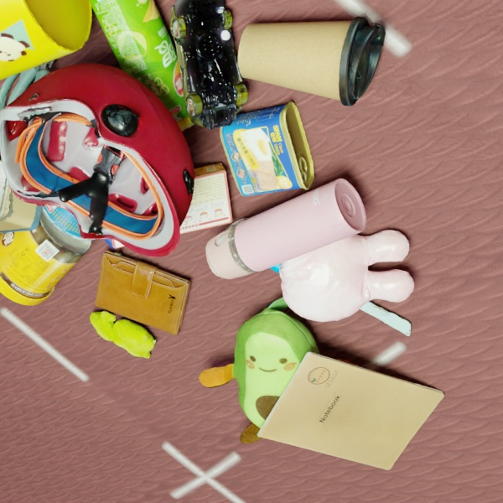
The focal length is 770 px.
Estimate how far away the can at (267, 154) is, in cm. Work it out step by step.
Edges: (256, 110), (277, 192)
Actual size across the line of sight ≈ 10.0 cm
Size in the image = √((277 - 256)² + (192 - 110)²) = 85 px
Distance from the camera = focal length × actual size / size in the image = 770 × 10.0 / 85 = 90.6 cm
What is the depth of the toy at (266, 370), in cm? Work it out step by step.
Edges: (318, 347), (240, 438)
Actual size across the line of sight ≈ 16.2 cm
Size in the image = √((318 - 240)² + (438 - 347)²) = 120 px
Distance from the camera = focal length × actual size / size in the image = 770 × 16.2 / 120 = 104.0 cm
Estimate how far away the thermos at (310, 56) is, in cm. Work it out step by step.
Edges: (242, 31), (377, 68)
Actual size across the line of sight ≈ 15.0 cm
Size in the image = √((377 - 242)² + (68 - 31)²) = 140 px
Distance from the camera = focal length × actual size / size in the image = 770 × 15.0 / 140 = 82.5 cm
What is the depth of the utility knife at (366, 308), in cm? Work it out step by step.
Edges: (278, 265), (411, 330)
Actual size across the line of sight ≈ 18.9 cm
Size in the image = √((411 - 278)² + (330 - 265)²) = 148 px
Distance from the camera = focal length × actual size / size in the image = 770 × 18.9 / 148 = 98.3 cm
